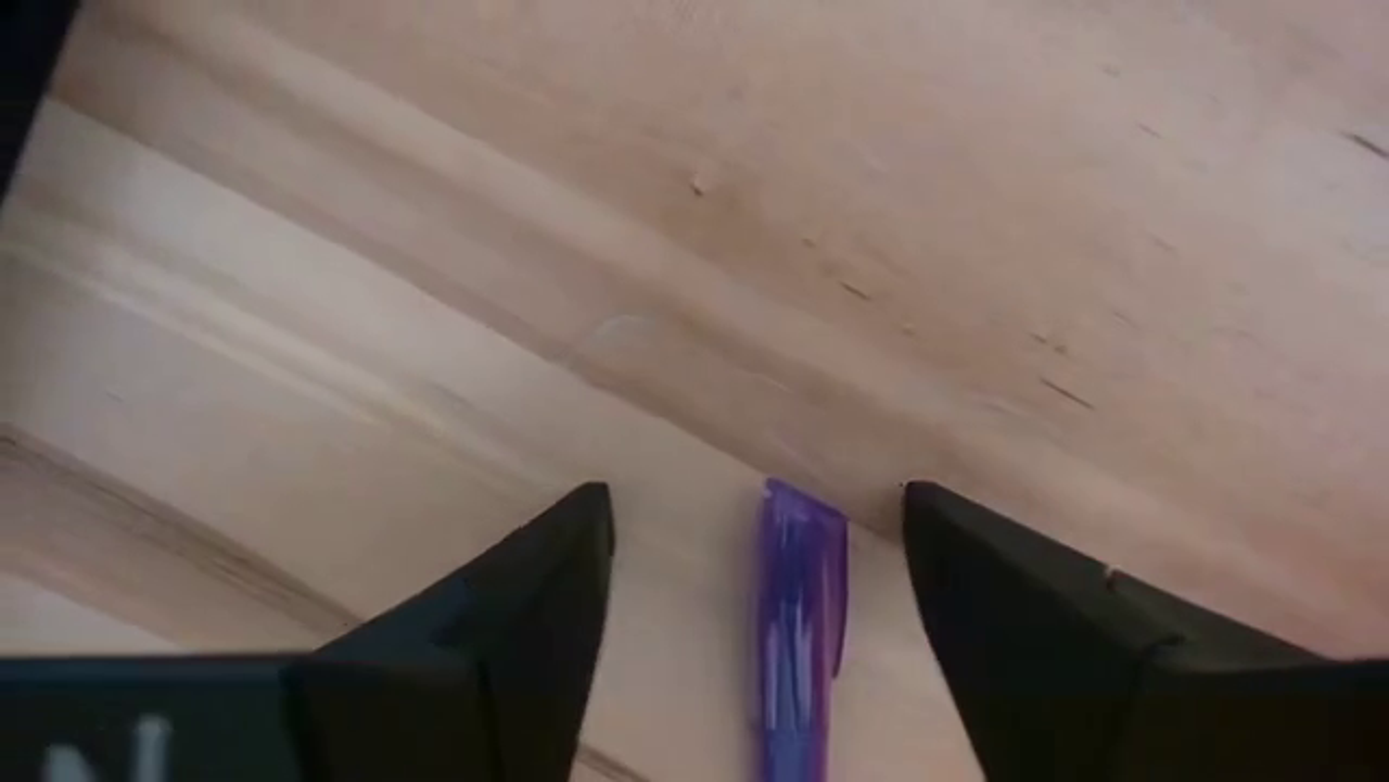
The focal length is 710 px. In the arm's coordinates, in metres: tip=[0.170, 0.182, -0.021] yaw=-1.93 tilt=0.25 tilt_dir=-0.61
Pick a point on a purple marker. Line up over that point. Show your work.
Purple marker: at (801, 633)
Spot straight below the gripper: (764, 519)
Gap right in the image ~ 0.006 m
Gap up in the image ~ -0.019 m
Image right, in the arm's axes = (cos(yaw), sin(yaw)) = (cos(-1.93), sin(-1.93)) = (-0.352, -0.936)
Image up, in the arm's axes = (-sin(yaw), cos(yaw)) = (0.936, -0.352)
Move = gap right * image right + gap up * image up = 0.006 * (-0.352, -0.936) + (-0.019) * (0.936, -0.352) = (-0.020, 0.001) m
Goal = tip + move = (0.170, 0.182) + (-0.020, 0.001) = (0.150, 0.183) m
Length of the move = sqrt((-0.020)**2 + 0.001**2) = 0.02002 m
Lined up before moving (within 0.02 m)? 0.02002 >= 0.02, so no
